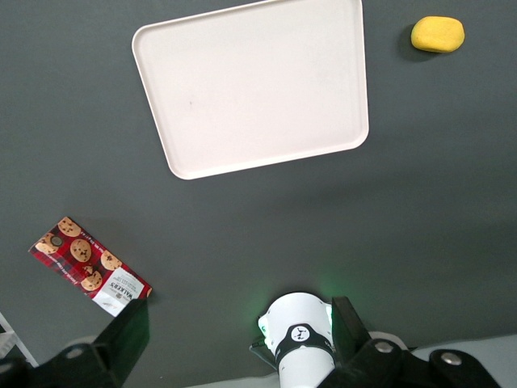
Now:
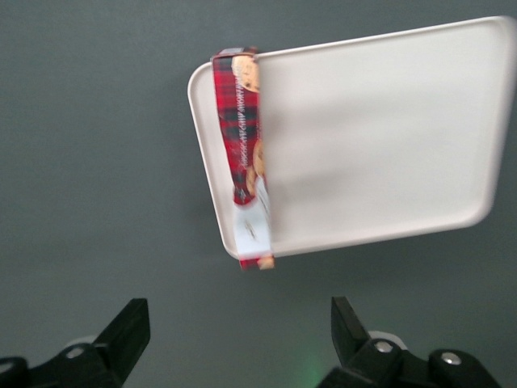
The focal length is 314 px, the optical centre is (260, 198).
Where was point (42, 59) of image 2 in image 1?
[34, 28]
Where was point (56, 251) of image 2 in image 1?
[50, 170]
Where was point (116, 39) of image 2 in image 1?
[82, 13]
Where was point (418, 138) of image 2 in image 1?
[294, 75]
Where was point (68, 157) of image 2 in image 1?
[55, 97]
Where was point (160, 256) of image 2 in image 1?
[123, 172]
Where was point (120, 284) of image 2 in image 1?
[96, 196]
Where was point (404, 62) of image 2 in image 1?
[275, 21]
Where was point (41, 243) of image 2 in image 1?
[39, 163]
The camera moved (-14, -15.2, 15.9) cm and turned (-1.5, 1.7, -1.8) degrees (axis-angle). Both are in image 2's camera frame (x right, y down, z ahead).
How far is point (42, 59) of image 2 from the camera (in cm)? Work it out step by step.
Match in image 1: (34, 28)
Lens distortion: small
Without the rotation = (34, 28) rotated by (1.5, -1.7, 1.8) degrees = (22, 6)
Disparity in y = 6 - 59 = -53 px
Pixels from centre = 6 - 198 = -192 px
Depth = (focal length * move down - pixels from centre * move ahead) / disparity = (314 * (-15.2) - (-192) * 15.9) / (-53) = (-4772.8 - (-3052.8)) / (-53) = -1720 / (-53) = 32.5 cm
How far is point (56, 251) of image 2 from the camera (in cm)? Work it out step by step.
Match in image 1: (50, 170)
Lens distortion: small
Without the rotation = (50, 170) rotated by (1.5, -1.7, 1.8) degrees = (37, 154)
Disparity in y = 154 - 251 = -97 px
Pixels from centre = 154 - 198 = -44 px
Depth = (focal length * move down - pixels from centre * move ahead) / disparity = (314 * (-15.2) - (-44) * 15.9) / (-97) = (-4772.8 - (-699.6)) / (-97) = -4073.2 / (-97) = 42.0 cm
